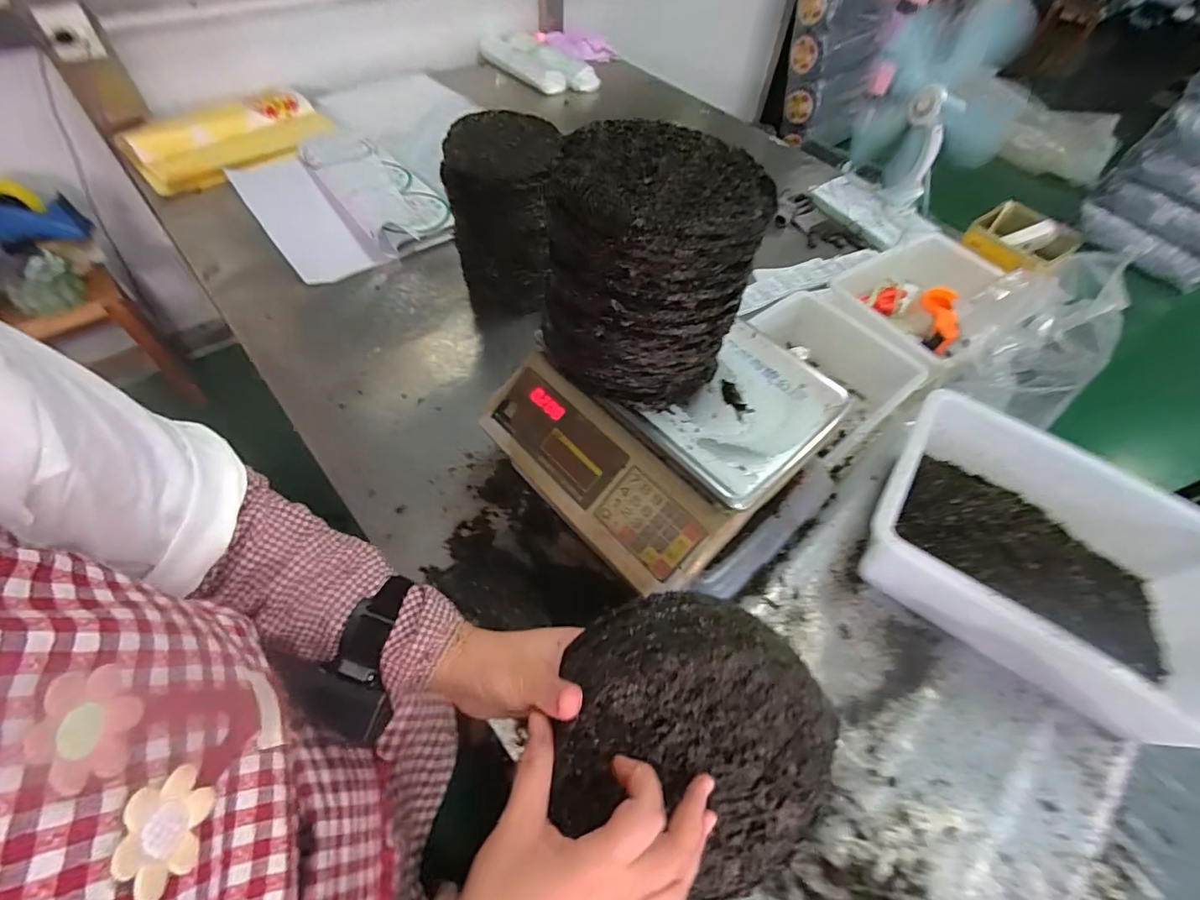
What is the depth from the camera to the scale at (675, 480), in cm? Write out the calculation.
Edge pixels: (757, 330), (569, 525)
Actual size across the view ~ 32.9 cm
Size in the image = sqrt((757 - 569)**2 + (525 - 330)**2) = 271 px
Focal length ~ 520 px
Depth = focal length * actual size / size in the image = 520 * 32.9 / 271 = 63.1 cm
